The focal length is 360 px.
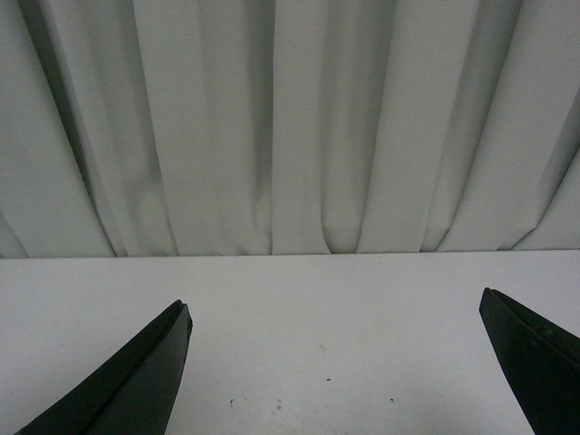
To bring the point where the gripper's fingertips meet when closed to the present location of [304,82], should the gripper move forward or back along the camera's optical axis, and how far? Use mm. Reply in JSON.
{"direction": "forward", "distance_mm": 297}

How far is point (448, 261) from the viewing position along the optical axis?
0.546 m

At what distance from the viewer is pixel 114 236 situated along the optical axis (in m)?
0.549

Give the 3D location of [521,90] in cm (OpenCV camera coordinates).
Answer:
(25.9, -14.7, 40.0)

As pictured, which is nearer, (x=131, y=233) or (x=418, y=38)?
(x=418, y=38)

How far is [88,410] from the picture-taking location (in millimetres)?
63

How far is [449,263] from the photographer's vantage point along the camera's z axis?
0.544m

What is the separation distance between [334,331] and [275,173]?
0.686 feet

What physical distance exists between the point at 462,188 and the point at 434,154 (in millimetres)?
88

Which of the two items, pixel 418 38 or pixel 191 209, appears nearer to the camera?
pixel 418 38

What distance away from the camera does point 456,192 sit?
0.503 meters

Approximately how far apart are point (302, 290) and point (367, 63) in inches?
11.71

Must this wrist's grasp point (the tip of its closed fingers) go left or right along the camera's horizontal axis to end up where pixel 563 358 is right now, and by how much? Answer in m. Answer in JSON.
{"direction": "right", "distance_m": 0.047}

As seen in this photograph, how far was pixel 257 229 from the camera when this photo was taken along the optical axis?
534 mm

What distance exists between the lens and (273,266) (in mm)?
543

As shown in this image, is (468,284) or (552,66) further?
(468,284)

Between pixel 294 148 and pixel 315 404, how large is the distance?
0.935 ft

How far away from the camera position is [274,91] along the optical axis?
40.1 cm

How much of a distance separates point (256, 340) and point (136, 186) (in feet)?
0.865

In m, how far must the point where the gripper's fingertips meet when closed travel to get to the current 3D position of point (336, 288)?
0.409

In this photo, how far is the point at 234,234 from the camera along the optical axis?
537mm

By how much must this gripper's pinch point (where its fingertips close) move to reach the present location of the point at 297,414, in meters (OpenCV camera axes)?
(-0.001, 0.163, 0.244)

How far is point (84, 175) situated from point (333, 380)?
0.421 metres

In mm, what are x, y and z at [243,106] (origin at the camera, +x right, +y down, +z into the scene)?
(-55, -136, 423)

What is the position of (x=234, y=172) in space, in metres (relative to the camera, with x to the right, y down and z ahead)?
(-0.073, -0.064, 0.471)
